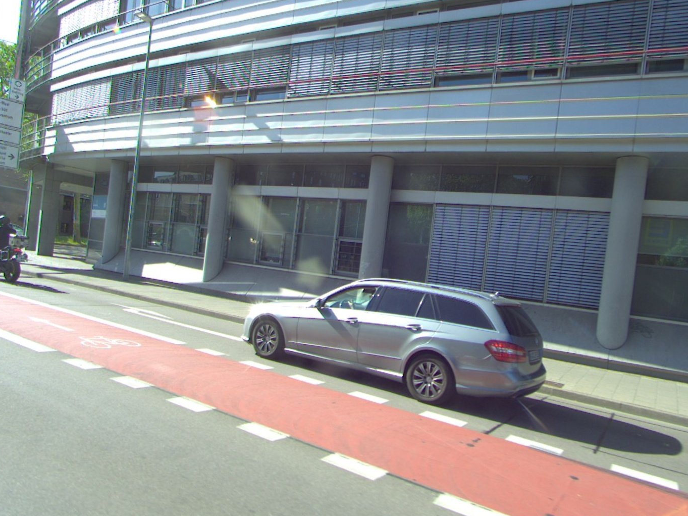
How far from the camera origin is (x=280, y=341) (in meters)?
7.85

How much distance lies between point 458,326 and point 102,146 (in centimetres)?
1763

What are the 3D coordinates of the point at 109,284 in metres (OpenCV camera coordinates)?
(-7.36, 0.82, 16.06)

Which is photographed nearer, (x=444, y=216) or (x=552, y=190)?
(x=552, y=190)

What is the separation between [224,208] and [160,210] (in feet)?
22.2

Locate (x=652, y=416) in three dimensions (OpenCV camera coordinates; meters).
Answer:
(4.58, 2.26, 7.09)

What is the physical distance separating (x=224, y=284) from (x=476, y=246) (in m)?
8.02

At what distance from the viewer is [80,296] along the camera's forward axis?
13.1 m

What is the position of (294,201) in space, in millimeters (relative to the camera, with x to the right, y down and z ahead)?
(-1577, -1732, 16064)

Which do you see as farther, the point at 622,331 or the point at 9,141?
the point at 9,141

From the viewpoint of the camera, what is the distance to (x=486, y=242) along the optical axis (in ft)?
40.3

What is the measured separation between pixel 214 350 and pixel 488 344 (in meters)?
4.45

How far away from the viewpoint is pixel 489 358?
596 centimetres

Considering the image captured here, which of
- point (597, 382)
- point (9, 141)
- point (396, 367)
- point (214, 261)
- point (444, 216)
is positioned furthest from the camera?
point (9, 141)

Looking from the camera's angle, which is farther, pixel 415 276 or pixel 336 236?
pixel 336 236

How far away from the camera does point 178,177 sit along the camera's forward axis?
62.1 ft

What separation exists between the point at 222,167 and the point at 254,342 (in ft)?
31.5

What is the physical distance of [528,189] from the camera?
11974 millimetres

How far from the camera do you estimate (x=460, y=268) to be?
12.6m

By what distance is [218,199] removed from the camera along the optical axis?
54.0 ft

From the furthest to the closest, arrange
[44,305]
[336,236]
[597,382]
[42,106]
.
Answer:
[42,106], [336,236], [44,305], [597,382]

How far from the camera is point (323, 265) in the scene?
1498 centimetres

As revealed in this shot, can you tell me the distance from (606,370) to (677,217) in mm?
3477
